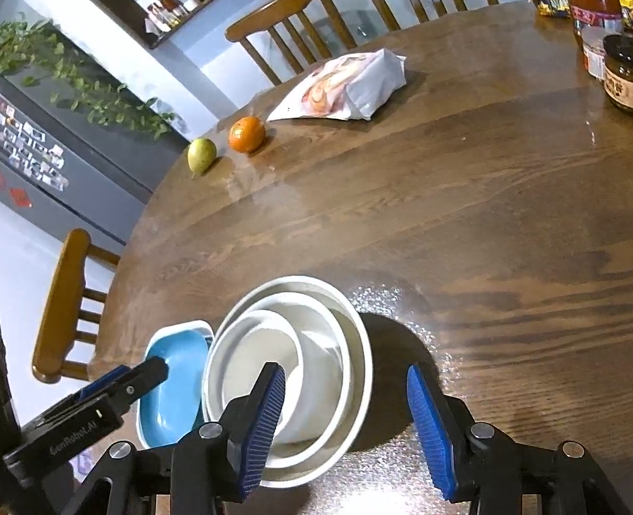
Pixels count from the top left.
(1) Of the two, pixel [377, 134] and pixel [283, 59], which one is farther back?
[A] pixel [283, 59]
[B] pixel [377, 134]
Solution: [A] pixel [283, 59]
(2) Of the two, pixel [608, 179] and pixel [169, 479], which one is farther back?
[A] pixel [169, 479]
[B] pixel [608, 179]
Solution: [B] pixel [608, 179]
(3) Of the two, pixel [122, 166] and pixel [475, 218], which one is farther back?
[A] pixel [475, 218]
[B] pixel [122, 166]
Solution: [B] pixel [122, 166]
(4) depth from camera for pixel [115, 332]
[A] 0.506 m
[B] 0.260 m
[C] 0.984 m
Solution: [A] 0.506 m
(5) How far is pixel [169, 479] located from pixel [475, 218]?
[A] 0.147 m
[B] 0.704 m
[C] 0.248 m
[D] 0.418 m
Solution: [C] 0.248 m
